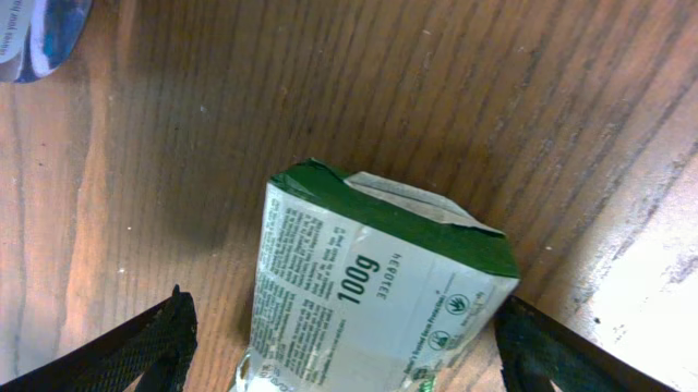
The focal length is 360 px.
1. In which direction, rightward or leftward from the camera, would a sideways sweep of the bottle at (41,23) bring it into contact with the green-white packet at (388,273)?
rightward
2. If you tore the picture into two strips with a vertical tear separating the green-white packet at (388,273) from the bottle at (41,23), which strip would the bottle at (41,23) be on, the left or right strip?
left
